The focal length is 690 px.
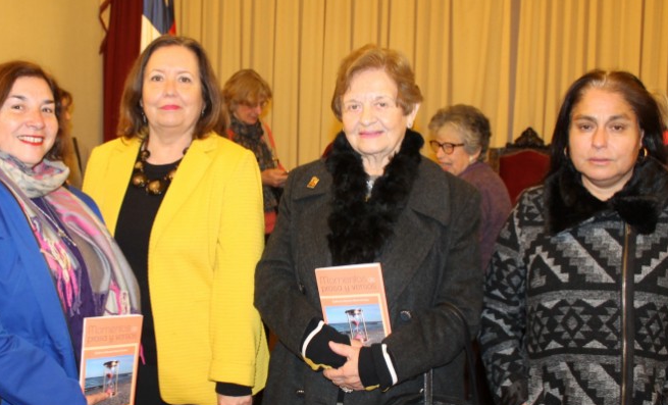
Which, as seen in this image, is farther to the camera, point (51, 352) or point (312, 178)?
point (312, 178)

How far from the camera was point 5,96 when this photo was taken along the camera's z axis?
2.00 m

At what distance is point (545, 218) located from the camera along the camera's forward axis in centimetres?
209

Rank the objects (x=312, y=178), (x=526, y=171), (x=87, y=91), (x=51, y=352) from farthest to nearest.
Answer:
(x=87, y=91) > (x=526, y=171) > (x=312, y=178) > (x=51, y=352)

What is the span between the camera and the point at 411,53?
7.04 meters

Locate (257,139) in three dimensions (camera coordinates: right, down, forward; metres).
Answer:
(-0.61, -0.50, 5.46)

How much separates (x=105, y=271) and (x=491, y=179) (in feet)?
7.72

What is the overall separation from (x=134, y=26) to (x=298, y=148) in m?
2.08

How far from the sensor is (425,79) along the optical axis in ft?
23.1

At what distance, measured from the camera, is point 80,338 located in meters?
1.94

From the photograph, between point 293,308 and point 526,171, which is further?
point 526,171

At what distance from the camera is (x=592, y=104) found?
204cm

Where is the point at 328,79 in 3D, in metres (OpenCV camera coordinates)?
(-0.05, -1.30, 7.27)

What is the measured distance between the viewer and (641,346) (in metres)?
1.94

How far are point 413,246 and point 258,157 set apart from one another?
356 cm

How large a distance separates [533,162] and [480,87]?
153 centimetres

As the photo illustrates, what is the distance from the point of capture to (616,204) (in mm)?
1997

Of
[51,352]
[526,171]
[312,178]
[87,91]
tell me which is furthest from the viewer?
[87,91]

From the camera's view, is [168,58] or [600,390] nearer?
[600,390]

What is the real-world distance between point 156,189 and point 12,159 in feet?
1.61

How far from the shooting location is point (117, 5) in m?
6.58

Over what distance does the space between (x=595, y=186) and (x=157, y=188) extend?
55.6 inches

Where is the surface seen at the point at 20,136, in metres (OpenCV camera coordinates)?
(-0.92, -0.19, 2.00)
